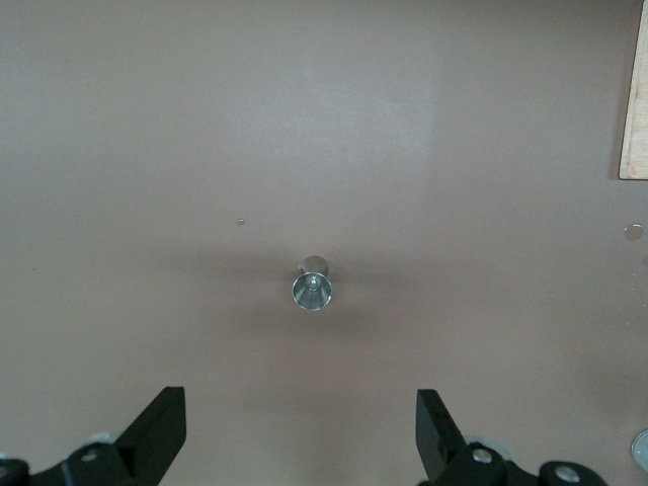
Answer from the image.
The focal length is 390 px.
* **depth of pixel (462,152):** 55.9 centimeters
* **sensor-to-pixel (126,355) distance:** 60.6 centimeters
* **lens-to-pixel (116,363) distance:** 60.8 centimeters
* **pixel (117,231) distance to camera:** 57.3 centimeters
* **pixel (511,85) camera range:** 54.4 centimeters
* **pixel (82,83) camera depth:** 53.6 centimeters
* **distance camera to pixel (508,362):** 61.6 centimeters
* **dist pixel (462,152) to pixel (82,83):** 53.9 centimeters
